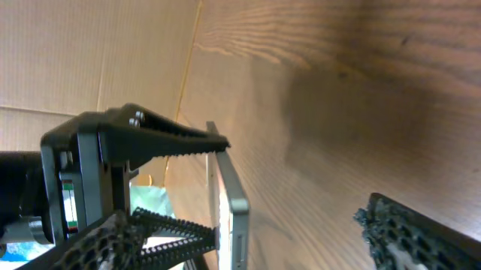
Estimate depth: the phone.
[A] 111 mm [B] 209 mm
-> A
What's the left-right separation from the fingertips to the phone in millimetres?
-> Left 4 mm
